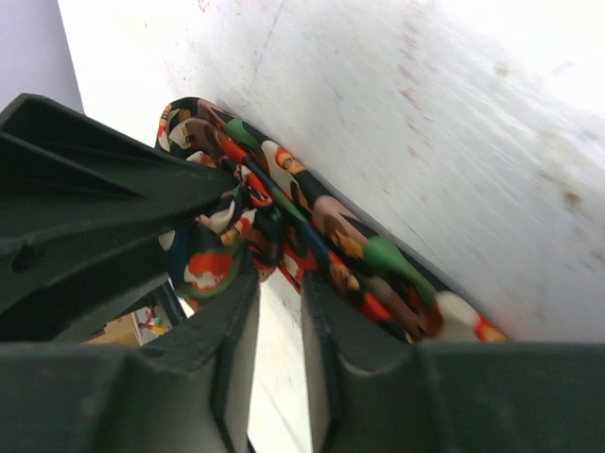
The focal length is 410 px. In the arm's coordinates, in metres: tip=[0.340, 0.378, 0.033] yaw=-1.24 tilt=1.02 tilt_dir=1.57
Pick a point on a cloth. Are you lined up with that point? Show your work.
Cloth: pixel (278, 224)
Going straight down, the gripper lands at: (297, 268)
Offset right in the picture ~ -0.008 m
Offset up in the picture ~ 0.016 m
Picture right, in the arm's axes = (cos(yaw), sin(yaw)) = (cos(-1.24), sin(-1.24)) = (0.325, -0.946)
Picture up, in the arm's axes = (-sin(yaw), cos(yaw)) = (0.946, 0.325)
Move = offset right * picture right + offset up * picture up = -0.008 * (0.325, -0.946) + 0.016 * (0.946, 0.325) = (0.013, 0.013) m
Goal = tip + move = (0.340, 0.378) + (0.013, 0.013) = (0.353, 0.391) m
Length of the move = sqrt(0.013**2 + 0.013**2) = 0.018 m
Lined up (within 0.02 m)? 0.018 < 0.02, so yes
